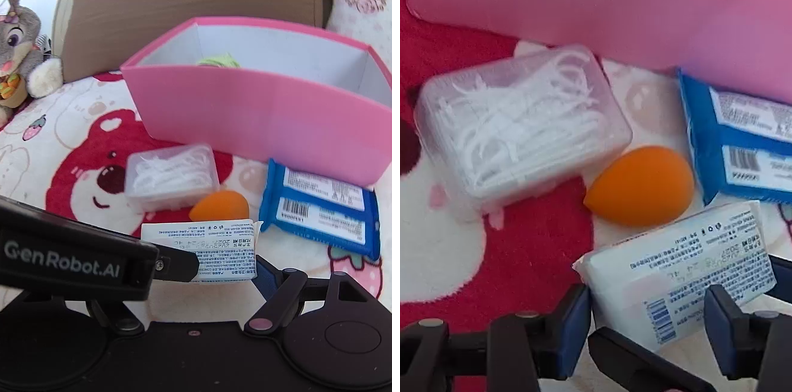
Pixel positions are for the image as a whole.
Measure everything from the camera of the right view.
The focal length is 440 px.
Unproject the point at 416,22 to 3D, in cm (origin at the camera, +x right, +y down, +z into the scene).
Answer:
(-9.8, -9.2, 21.2)

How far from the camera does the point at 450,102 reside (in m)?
0.178

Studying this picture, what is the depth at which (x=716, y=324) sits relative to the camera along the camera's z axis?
0.125m

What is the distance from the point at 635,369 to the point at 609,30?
0.172 m

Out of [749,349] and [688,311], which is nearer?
[749,349]

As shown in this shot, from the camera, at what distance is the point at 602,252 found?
0.491 ft

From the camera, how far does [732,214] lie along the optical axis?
0.554ft

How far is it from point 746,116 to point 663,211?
0.094 meters

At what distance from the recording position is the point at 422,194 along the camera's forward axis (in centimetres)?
18.8

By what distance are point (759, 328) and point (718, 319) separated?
0.75 inches

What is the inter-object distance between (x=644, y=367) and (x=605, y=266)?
3.7 centimetres

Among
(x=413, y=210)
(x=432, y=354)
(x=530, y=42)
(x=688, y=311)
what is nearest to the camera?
(x=432, y=354)

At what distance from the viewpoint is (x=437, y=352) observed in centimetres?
8.5

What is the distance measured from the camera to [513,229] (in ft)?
0.659

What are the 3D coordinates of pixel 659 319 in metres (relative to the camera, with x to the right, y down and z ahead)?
(0.022, 0.044, 0.151)

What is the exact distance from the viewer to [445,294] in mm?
178

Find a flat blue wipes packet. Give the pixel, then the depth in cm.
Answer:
[759, 149], 25.3 cm

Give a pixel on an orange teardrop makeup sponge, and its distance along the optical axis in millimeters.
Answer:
(641,181), 208 millimeters

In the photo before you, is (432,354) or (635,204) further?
(635,204)
